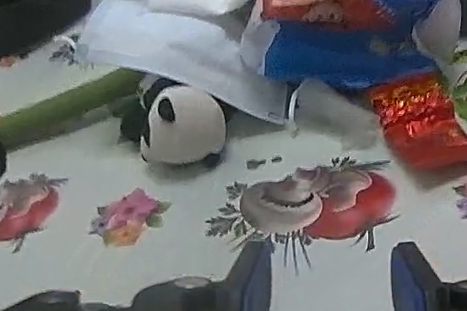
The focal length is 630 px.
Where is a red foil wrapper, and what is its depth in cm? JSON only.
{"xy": [415, 112], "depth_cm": 44.1}
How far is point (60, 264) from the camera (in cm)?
38.9
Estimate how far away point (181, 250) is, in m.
0.39
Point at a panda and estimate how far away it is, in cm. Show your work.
Pixel: (176, 123)
Endpoints: (165, 164), (185, 85)
Apparent size = sqrt((185 - 165)^2 + (164 - 85)^2) = 81 px
Real size ≈ 5.8 cm
Depth = focal length * real size / apparent size = 630 * 5.8 / 81 = 45.1 cm
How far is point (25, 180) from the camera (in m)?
0.47
